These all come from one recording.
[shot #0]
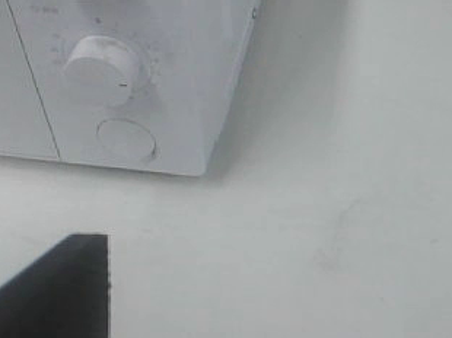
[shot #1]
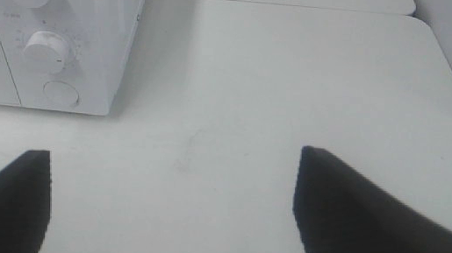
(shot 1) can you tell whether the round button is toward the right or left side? Left.
